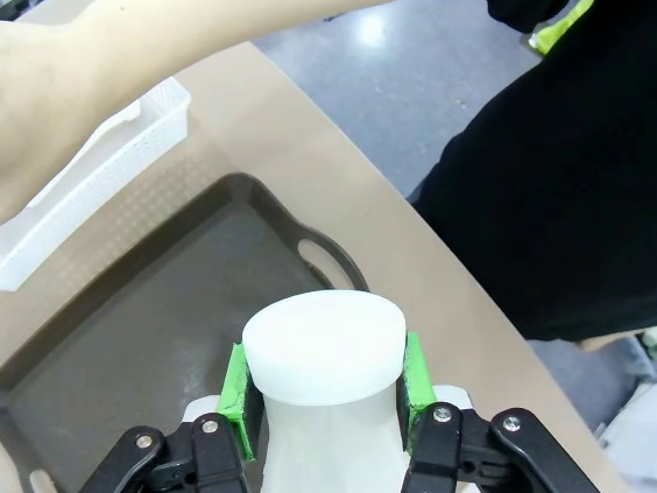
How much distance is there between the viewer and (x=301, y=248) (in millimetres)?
432

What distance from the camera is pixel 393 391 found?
0.426ft

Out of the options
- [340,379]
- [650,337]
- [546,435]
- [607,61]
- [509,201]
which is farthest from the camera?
[650,337]

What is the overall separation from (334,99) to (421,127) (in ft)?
1.14

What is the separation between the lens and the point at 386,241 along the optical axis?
459 mm

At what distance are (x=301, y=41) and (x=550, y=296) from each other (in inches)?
61.02

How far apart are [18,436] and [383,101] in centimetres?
156.4

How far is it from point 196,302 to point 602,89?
1.385 ft

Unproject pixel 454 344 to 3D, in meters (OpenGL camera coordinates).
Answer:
(0.139, -0.106, -0.440)

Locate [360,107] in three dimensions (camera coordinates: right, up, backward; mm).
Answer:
(123, 530, -1556)

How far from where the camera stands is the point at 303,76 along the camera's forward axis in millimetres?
1573

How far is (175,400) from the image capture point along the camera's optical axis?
1.222 ft

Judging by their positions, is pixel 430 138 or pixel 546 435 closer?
pixel 546 435

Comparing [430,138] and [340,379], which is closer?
[340,379]

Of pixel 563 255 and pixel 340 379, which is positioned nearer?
pixel 340 379

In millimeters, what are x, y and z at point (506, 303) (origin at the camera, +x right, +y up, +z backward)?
(229, -71, -508)

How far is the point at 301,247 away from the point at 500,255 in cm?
23.6

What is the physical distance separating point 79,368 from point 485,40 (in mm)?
2058

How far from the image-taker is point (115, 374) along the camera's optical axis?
0.37 meters

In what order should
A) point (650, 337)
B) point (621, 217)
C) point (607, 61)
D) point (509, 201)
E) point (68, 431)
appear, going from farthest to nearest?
point (650, 337)
point (509, 201)
point (68, 431)
point (621, 217)
point (607, 61)

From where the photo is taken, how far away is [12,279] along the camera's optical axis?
0.35 metres

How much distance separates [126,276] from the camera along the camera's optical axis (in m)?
0.39

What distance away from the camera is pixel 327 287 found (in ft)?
1.40
